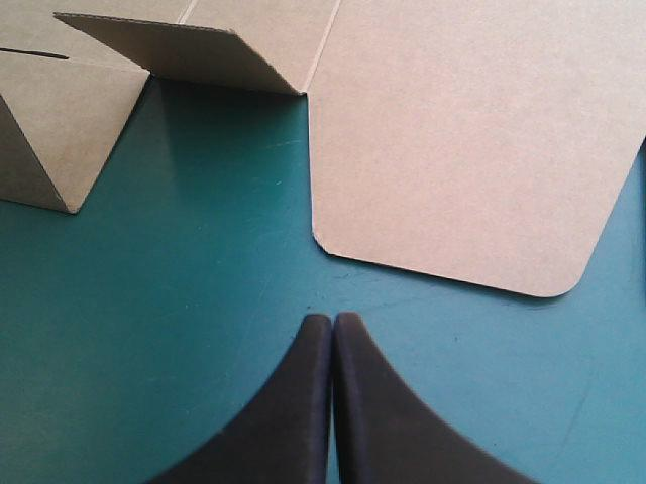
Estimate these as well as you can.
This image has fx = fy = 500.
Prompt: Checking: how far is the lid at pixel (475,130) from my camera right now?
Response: Roughly 26.7cm from the viewpoint.

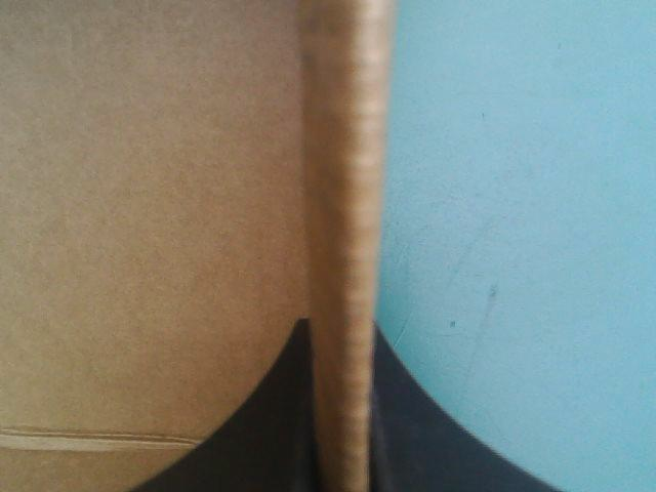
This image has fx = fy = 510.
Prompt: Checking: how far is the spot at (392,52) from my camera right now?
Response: Roughly 44.2cm from the viewpoint.

